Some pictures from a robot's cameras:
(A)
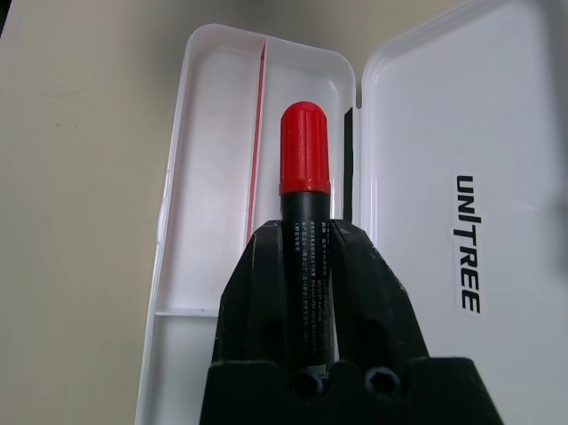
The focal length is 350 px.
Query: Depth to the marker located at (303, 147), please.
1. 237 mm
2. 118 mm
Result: 2. 118 mm
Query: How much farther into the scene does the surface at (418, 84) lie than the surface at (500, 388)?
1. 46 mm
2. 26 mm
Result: 1. 46 mm
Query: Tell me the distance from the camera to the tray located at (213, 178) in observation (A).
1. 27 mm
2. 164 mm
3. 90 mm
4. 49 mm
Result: 2. 164 mm
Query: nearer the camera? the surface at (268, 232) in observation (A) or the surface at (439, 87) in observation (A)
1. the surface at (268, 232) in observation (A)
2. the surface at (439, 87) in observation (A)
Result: 1. the surface at (268, 232) in observation (A)
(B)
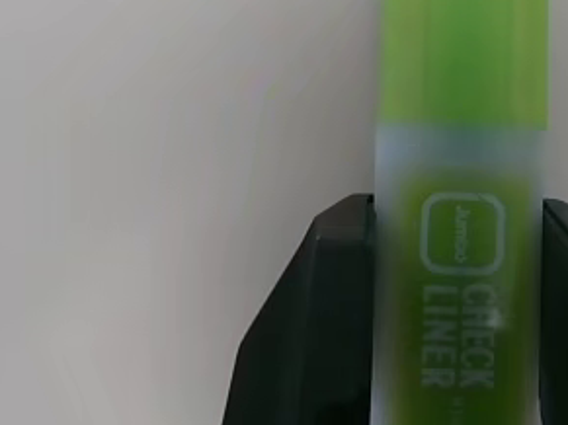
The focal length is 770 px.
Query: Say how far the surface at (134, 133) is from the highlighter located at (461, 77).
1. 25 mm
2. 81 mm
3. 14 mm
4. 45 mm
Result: 2. 81 mm
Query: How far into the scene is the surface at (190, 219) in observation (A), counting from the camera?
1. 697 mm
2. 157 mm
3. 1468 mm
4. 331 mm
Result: 2. 157 mm
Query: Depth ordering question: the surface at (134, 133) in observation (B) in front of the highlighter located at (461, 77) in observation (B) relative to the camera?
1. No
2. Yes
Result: 1. No
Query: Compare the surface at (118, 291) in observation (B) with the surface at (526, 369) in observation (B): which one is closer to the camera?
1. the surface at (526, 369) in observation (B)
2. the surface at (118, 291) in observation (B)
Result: 1. the surface at (526, 369) in observation (B)
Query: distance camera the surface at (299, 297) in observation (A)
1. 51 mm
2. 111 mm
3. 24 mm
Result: 2. 111 mm
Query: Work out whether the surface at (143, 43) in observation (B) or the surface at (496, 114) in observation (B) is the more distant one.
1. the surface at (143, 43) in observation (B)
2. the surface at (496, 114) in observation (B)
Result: 1. the surface at (143, 43) in observation (B)
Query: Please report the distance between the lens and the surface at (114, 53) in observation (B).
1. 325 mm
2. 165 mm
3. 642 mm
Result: 2. 165 mm
